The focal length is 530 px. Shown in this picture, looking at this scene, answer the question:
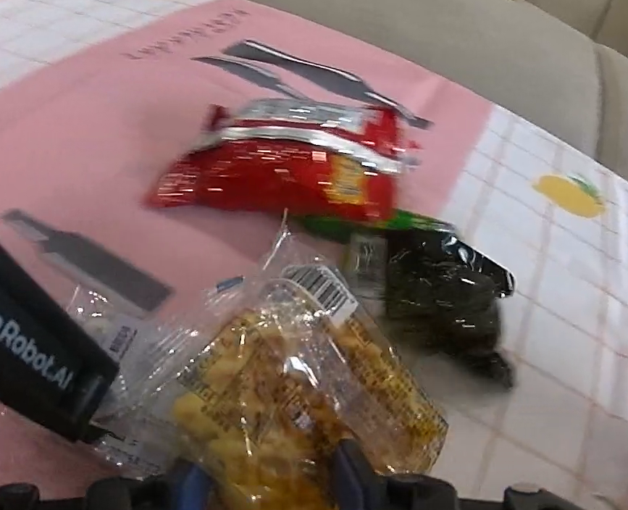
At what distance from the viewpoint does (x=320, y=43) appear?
47.7 centimetres

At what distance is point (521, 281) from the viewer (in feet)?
0.984

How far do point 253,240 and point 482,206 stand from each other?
160mm

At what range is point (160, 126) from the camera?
0.320m

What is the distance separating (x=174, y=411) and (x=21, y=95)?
29.1 cm

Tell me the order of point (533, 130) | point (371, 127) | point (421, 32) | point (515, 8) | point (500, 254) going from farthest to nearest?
point (515, 8) → point (421, 32) → point (533, 130) → point (500, 254) → point (371, 127)

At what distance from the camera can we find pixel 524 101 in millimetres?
526

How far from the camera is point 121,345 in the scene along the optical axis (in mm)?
133

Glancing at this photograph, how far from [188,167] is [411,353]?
0.147 meters

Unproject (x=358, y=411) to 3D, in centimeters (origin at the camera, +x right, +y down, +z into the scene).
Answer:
(1.2, 4.0, 13.4)

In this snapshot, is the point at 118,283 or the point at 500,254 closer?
the point at 118,283

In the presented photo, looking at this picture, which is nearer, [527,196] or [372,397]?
[372,397]

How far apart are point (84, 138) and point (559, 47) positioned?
2.286 feet

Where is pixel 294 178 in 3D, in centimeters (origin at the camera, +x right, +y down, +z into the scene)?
(-0.9, -3.6, 25.2)

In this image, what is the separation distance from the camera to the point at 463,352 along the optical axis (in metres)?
0.239

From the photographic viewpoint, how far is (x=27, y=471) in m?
0.159

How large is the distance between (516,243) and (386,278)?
11.7cm

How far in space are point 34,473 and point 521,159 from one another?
0.396m

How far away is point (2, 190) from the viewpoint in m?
0.251

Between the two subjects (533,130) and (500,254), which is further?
(533,130)

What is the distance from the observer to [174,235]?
257 mm

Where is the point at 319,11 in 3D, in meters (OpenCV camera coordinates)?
(0.010, -0.264, 0.547)

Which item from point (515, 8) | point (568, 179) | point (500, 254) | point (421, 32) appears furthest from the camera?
point (515, 8)
